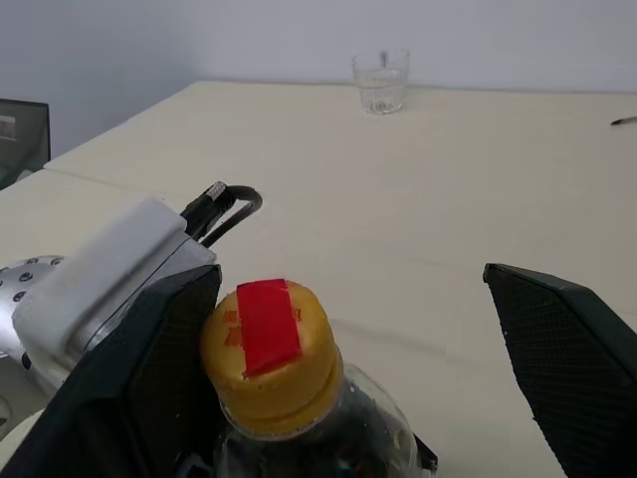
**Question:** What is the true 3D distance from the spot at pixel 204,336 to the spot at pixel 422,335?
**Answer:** ~22.9 centimetres

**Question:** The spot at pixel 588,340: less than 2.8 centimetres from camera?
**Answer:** No

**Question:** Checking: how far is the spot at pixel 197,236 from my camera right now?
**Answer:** ~13.2 centimetres

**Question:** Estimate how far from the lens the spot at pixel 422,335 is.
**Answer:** ~28.2 centimetres

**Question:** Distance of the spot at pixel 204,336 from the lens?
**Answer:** ~8.2 centimetres

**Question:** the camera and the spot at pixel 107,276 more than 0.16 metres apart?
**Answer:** No

